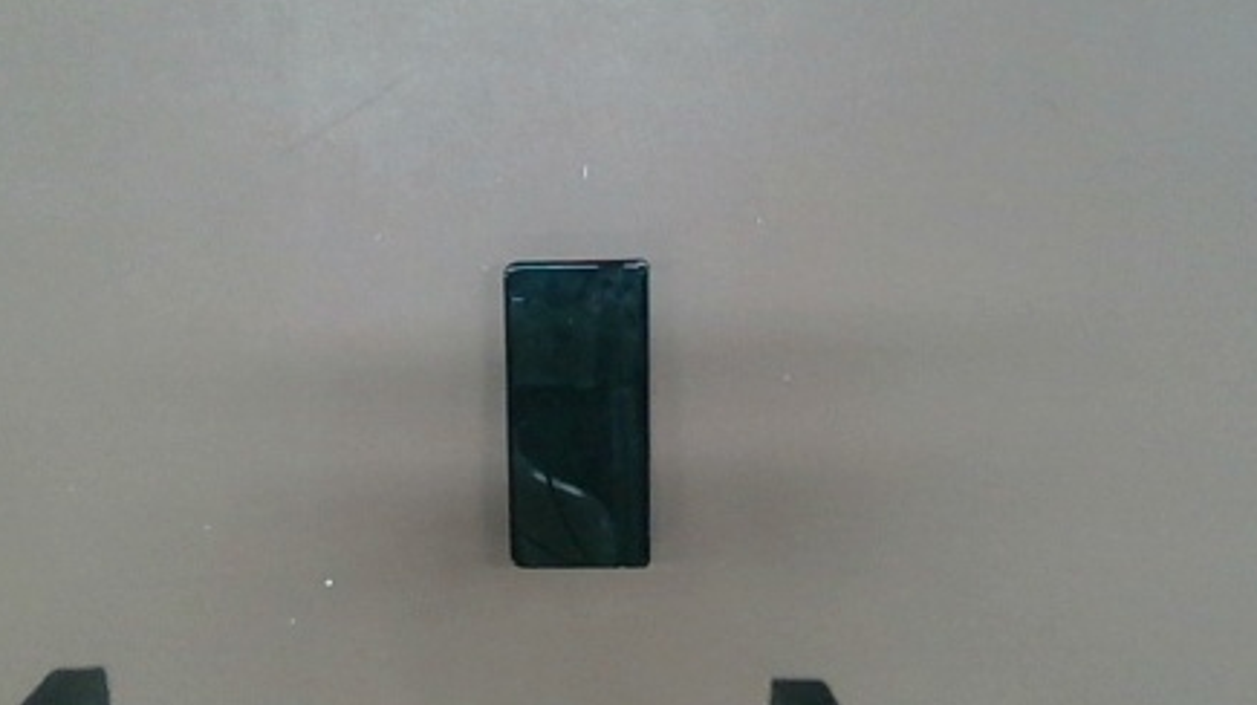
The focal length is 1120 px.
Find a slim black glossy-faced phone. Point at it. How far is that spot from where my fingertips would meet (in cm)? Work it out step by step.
Where the fingertips would meet: pixel (450, 703), depth ≈ 16.4 cm
Slim black glossy-faced phone: pixel (579, 423), depth ≈ 56.4 cm
Forward = object depth − fingertip depth = 56.4 − 16.4 = 40.0 cm
Right of the fingertips ≈ 3.8 cm
Down from the fingertips ≈ 0.4 cm
Total distance = √(forward² + right² + down²) = √(40.0² + 3.8² + 0.4²) = 40.2 cm
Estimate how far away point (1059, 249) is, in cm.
55.7
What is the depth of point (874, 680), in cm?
58.9
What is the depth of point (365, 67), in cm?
55.0
